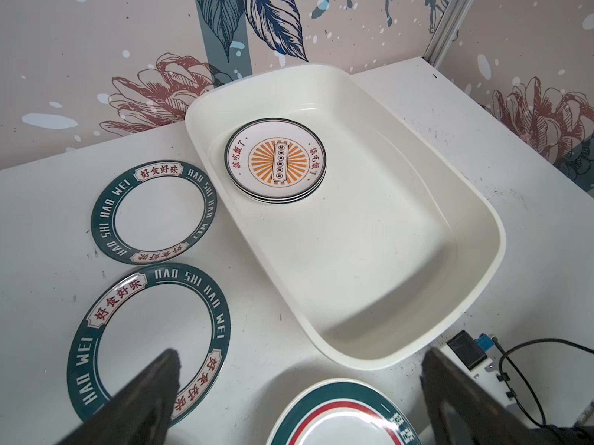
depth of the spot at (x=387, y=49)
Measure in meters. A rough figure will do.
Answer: 0.67 m
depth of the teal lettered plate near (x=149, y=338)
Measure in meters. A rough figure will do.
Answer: 0.32 m
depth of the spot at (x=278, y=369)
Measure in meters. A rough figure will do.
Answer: 0.32 m
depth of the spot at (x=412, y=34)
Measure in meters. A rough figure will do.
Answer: 0.67 m
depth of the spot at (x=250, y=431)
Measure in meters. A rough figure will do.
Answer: 0.29 m
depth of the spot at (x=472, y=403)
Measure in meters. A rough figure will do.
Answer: 0.07 m
